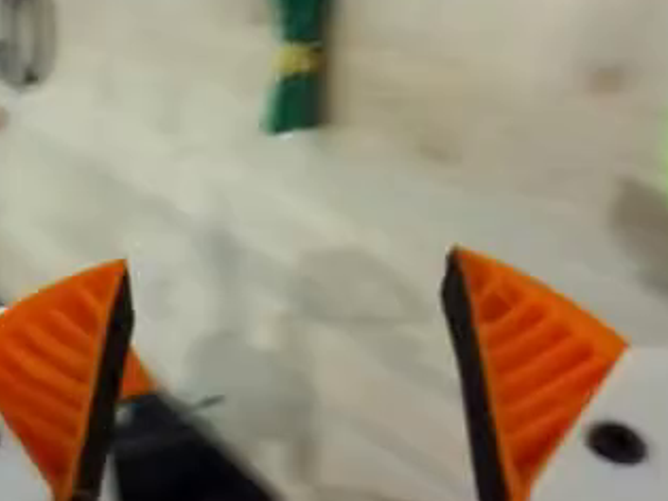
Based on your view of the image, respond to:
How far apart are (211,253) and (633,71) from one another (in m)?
0.320

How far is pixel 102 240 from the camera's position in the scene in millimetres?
670

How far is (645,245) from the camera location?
316mm

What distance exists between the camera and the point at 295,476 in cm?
50.1

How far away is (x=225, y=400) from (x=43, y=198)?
1.112ft

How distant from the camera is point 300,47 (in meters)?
0.423

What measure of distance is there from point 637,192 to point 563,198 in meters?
0.032

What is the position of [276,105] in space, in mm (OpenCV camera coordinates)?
(-33, -81, 431)

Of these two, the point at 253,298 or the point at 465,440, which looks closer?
the point at 465,440

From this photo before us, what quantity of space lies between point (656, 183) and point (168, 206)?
0.369m

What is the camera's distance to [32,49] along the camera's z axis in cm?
73.9

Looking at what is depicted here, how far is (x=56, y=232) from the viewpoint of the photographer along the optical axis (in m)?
0.745

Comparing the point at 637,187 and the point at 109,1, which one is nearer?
the point at 637,187

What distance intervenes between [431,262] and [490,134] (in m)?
0.072

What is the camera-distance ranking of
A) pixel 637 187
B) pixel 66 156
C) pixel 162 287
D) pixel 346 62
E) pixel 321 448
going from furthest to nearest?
1. pixel 66 156
2. pixel 162 287
3. pixel 321 448
4. pixel 346 62
5. pixel 637 187

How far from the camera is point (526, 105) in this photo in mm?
345

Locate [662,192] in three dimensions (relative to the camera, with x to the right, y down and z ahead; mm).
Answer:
(124, -22, 307)

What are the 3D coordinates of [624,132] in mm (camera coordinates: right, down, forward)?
(113, -46, 314)

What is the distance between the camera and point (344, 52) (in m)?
0.423

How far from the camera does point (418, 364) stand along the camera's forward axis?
412mm

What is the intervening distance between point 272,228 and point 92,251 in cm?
26.7

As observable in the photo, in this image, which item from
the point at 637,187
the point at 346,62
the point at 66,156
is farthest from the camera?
the point at 66,156

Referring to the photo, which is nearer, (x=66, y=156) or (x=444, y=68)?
(x=444, y=68)
